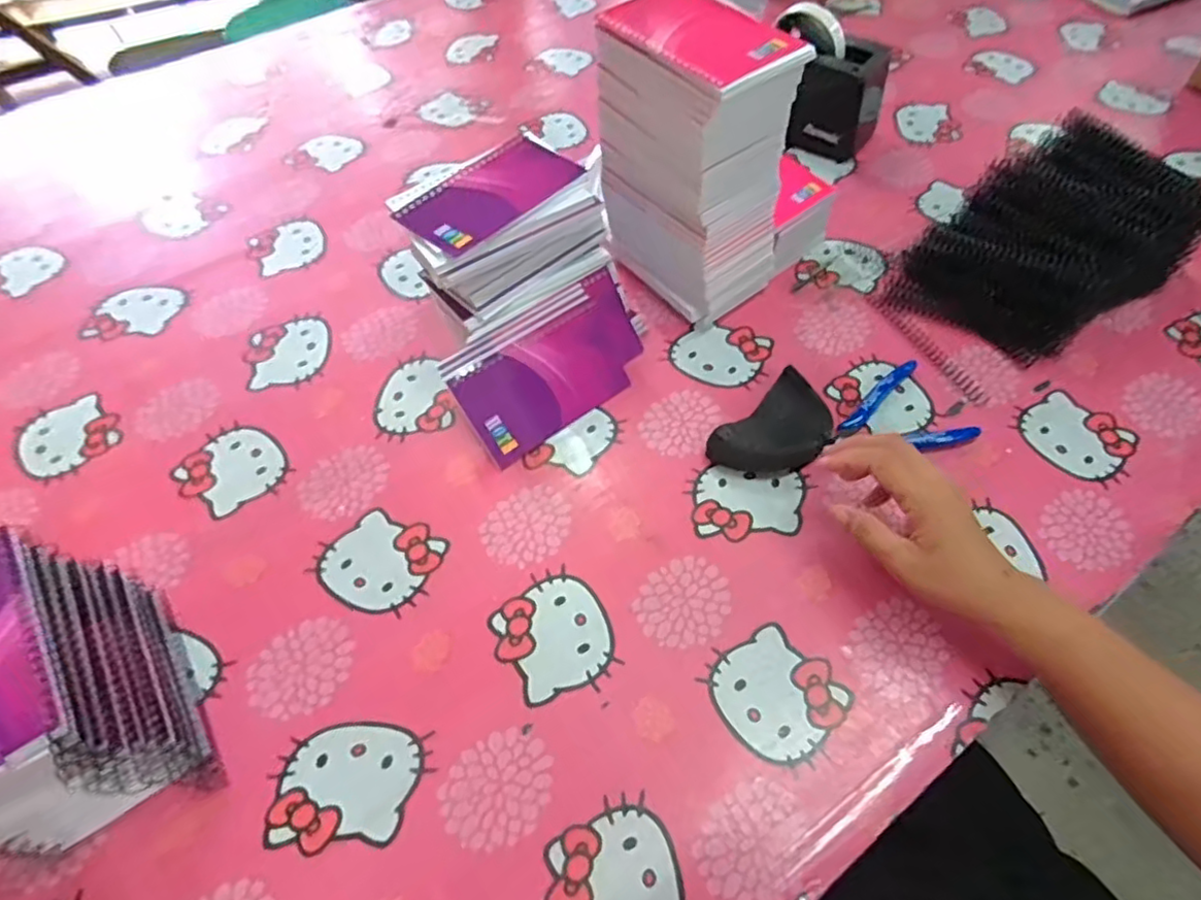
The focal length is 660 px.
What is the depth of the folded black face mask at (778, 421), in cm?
51.5
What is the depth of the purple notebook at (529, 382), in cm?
52.4
